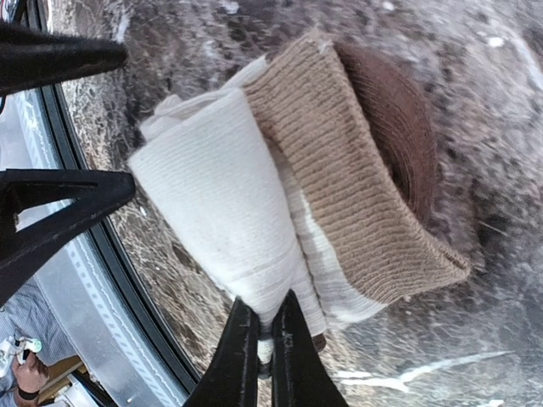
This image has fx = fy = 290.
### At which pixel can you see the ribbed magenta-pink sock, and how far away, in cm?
The camera can't see the ribbed magenta-pink sock from here.

